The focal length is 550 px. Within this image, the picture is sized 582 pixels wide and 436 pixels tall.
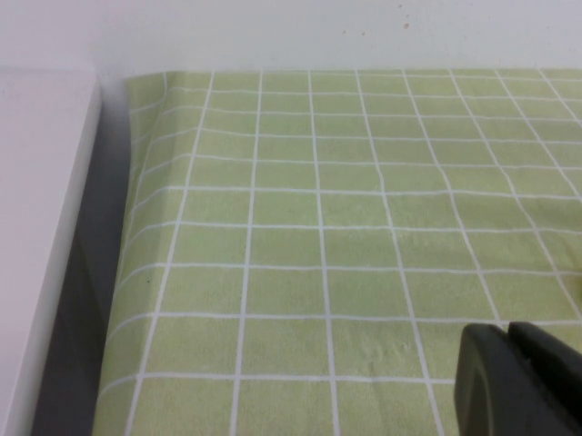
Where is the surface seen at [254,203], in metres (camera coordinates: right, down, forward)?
(-0.024, -0.016, 0.395)

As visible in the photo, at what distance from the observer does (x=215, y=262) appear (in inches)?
13.63

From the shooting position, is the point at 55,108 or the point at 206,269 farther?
the point at 55,108

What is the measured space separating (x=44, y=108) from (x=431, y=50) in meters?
0.385

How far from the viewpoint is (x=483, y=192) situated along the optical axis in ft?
1.361

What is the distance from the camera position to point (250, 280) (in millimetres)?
335

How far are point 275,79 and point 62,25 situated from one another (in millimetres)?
210

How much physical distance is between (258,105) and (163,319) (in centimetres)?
26.4

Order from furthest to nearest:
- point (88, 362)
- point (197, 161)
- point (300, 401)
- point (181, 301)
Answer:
point (88, 362)
point (197, 161)
point (181, 301)
point (300, 401)

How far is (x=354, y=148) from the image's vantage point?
0.459 m

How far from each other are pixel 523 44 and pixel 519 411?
23.07 inches

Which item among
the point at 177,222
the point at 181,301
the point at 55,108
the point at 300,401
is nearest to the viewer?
the point at 300,401

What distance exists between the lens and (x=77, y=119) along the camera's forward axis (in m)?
0.489

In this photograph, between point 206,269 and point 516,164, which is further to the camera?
point 516,164

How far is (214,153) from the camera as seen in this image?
444mm

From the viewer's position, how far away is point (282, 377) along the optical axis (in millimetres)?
283

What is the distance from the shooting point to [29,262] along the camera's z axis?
34.8 cm

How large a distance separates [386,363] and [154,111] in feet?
1.149

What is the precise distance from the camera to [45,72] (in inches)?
21.88

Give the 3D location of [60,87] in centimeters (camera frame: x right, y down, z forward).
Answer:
(-21.8, -13.3, 53.2)

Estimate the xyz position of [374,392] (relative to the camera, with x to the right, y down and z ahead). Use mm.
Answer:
(44, 84, 278)

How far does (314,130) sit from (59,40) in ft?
0.884

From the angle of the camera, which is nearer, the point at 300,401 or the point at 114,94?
the point at 300,401
